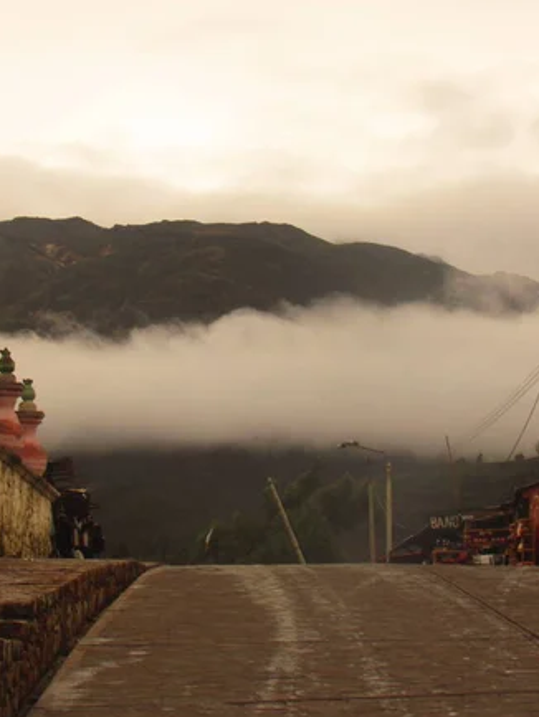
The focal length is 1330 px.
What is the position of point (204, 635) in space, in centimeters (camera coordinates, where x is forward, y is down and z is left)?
(1241, 258, 61)

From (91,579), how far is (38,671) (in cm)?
343

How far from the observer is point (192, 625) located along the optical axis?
1309cm

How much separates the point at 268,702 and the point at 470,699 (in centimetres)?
142

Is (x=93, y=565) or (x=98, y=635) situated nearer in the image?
(x=98, y=635)

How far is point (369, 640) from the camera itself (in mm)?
12102

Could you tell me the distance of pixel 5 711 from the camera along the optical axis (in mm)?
8715

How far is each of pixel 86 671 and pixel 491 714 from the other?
3402mm

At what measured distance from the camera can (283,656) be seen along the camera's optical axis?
1120 cm

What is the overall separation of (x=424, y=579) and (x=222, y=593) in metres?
3.36

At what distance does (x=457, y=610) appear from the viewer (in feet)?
46.8

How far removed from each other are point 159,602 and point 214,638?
3022 mm

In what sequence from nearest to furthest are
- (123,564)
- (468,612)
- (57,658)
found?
1. (57,658)
2. (468,612)
3. (123,564)

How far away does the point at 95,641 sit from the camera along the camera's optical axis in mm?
12005

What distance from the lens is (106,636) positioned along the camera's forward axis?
40.4ft

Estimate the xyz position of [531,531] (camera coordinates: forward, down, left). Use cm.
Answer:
(4938, 640, -971)

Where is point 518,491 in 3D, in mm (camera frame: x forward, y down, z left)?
(54175, 5414, -10126)

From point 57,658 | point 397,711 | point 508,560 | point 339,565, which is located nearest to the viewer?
point 397,711

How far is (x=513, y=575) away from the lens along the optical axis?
61.5ft

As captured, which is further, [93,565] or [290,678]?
[93,565]

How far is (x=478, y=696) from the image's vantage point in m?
9.52

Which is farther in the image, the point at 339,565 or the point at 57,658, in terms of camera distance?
the point at 339,565

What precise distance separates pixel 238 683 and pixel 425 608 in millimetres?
4739
